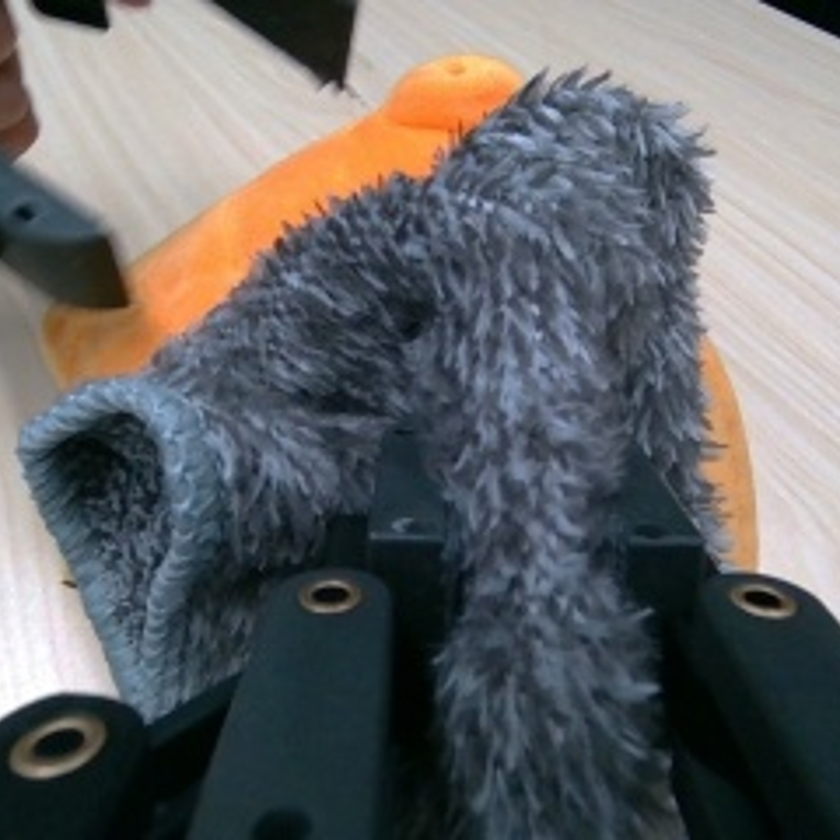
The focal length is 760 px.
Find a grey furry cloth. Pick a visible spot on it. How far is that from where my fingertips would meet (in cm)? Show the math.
Where the fingertips would meet: pixel (486, 464), depth ~ 11.2 cm
Grey furry cloth: pixel (470, 306), depth ~ 8.8 cm
Forward = object depth - fingertip depth = 8.8 - 11.2 = -2.4 cm
Right of the fingertips ~ -0.4 cm
Down from the fingertips ~ -2.0 cm
Distance = sqrt(forward**2 + right**2 + down**2) = sqrt((-2.4)**2 + (-0.4)**2 + (-2.0)**2) = 3.1 cm
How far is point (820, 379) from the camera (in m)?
0.268
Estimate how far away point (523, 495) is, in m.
0.078
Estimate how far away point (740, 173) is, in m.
0.364
